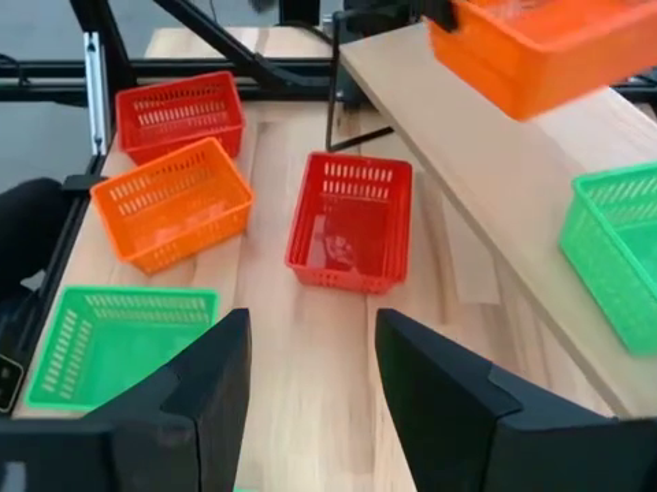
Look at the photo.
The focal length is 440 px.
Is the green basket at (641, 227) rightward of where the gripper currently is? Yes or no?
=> Yes.
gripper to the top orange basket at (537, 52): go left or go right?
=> Right.
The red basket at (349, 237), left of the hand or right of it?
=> Right.
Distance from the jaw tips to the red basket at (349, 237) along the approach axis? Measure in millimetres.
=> Approximately 376 millimetres.
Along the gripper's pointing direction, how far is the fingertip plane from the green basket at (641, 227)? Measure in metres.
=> Approximately 0.204 metres.
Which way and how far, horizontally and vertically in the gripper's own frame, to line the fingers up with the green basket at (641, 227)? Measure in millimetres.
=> Right 247 millimetres, down 40 millimetres.
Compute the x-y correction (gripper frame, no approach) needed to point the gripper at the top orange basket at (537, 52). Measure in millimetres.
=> Right 125 millimetres, up 72 millimetres.
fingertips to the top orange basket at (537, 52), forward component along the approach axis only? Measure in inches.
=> Approximately 6.2 inches.
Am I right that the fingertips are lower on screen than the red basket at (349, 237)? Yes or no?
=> Yes.
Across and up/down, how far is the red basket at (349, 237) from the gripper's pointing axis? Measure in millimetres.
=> Right 67 millimetres, down 107 millimetres.
